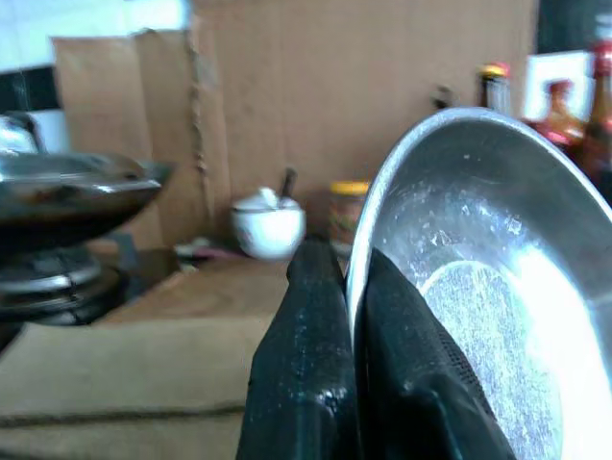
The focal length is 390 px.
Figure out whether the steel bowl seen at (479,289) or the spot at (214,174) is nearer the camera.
the steel bowl seen at (479,289)
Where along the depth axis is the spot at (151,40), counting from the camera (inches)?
27.7 inches
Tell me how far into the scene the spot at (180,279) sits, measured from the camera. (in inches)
21.9 inches
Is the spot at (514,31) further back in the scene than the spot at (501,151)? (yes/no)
yes
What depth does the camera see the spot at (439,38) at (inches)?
23.9 inches
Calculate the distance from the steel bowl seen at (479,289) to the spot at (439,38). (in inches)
22.6 inches
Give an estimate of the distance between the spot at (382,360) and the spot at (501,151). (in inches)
4.6 inches
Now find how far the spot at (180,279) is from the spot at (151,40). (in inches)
17.9 inches
